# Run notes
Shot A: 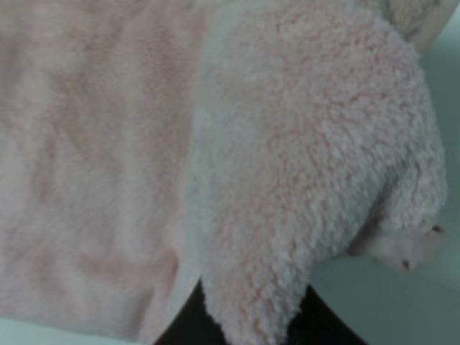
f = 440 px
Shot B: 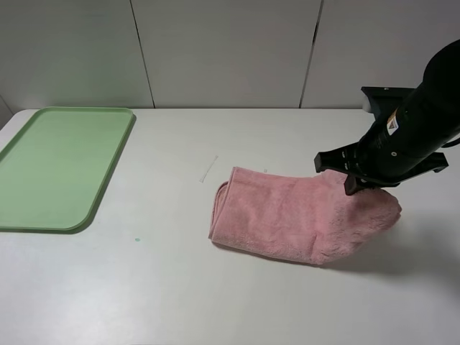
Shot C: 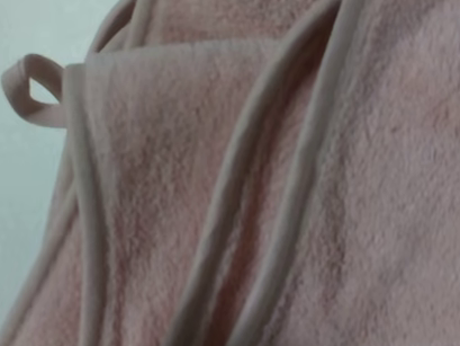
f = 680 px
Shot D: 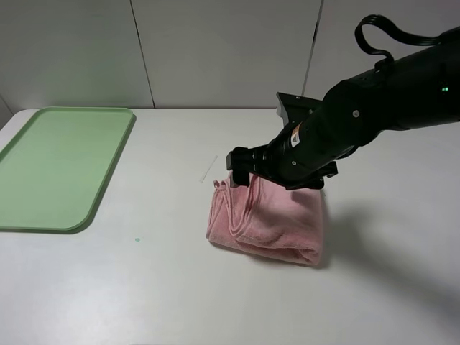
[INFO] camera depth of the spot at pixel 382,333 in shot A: 233 millimeters
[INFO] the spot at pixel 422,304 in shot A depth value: 231 millimeters
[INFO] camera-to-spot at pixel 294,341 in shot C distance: 161 millimeters
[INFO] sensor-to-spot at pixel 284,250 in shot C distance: 159 millimeters
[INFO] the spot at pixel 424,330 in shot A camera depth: 232 millimeters
